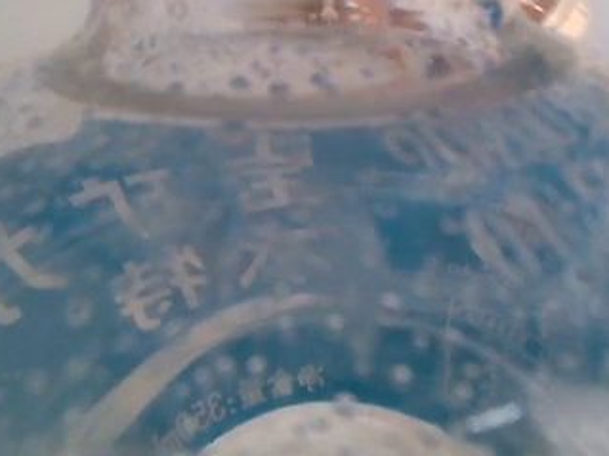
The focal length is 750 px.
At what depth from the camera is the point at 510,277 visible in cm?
28.8

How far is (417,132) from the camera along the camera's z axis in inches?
12.08

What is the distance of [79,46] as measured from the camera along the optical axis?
27.4cm

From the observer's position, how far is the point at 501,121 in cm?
31.9

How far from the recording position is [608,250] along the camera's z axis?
12.19 inches

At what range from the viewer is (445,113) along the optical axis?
12.40 inches

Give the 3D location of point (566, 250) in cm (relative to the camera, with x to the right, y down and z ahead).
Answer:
(10.6, 0.9, 30.2)

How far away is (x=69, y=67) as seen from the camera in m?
0.272

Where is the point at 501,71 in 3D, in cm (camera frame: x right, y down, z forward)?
(8.8, -7.0, 33.2)

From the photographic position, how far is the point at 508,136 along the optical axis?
0.317 meters

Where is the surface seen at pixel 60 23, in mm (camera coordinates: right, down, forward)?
(-83, -69, 251)

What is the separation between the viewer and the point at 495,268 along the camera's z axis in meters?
0.288
